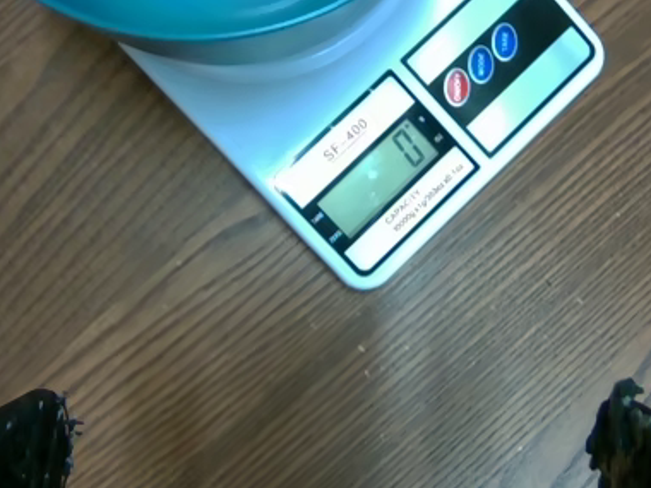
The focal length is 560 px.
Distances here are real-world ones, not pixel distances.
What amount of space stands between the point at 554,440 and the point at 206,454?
0.488 feet

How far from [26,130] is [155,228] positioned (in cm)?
7.3

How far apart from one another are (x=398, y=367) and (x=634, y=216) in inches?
4.92

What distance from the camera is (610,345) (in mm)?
240

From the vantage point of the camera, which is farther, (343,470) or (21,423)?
(343,470)

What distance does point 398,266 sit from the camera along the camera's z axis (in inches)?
9.01

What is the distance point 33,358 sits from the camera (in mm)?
243

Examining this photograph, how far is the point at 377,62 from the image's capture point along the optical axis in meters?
0.226

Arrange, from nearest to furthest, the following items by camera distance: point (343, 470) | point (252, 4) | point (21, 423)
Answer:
point (21, 423), point (252, 4), point (343, 470)

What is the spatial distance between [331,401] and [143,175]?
12.8 cm

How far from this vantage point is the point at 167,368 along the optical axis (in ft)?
0.794

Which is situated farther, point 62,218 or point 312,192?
point 62,218

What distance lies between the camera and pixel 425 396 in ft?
0.787

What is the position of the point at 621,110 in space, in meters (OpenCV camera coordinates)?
(0.134, -0.061, 0.246)

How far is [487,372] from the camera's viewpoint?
240mm

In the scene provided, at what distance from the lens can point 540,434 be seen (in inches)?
9.38

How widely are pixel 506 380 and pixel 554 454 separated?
37 millimetres

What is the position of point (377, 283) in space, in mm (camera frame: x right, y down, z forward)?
(22, 16, 228)

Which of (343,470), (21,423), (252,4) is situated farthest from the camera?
(343,470)

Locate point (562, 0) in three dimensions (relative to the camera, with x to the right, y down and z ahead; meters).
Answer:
(0.102, -0.104, 0.232)

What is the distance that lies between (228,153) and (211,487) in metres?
0.140

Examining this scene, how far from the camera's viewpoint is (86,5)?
181 mm

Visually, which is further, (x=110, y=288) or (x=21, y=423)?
(x=110, y=288)
